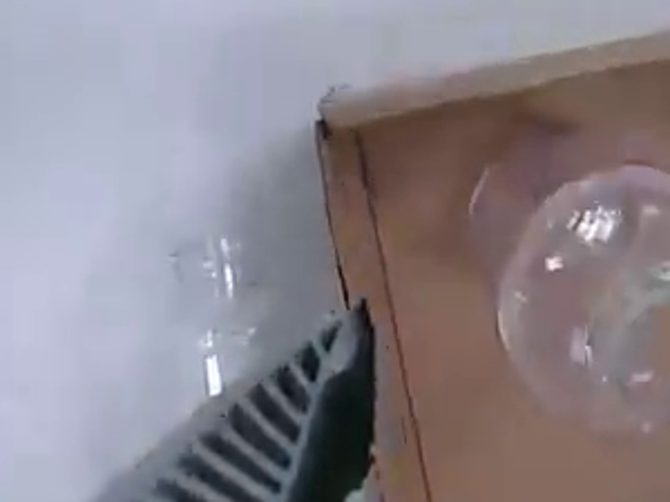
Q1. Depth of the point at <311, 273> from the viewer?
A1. Maybe 9.0 inches.

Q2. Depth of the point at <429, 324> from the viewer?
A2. Maybe 9.0 inches.

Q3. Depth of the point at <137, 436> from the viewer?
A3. Maybe 9.4 inches.

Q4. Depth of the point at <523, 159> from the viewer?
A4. Maybe 8.7 inches.

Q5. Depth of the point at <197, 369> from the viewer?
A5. Maybe 9.3 inches.

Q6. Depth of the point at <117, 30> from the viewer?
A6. Maybe 8.8 inches.

